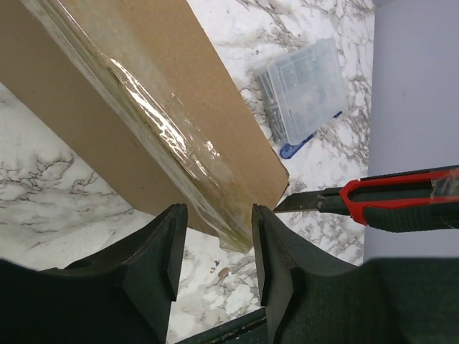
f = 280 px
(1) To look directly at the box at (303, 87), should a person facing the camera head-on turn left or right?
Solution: left
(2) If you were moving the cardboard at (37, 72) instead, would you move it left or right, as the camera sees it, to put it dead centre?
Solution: right
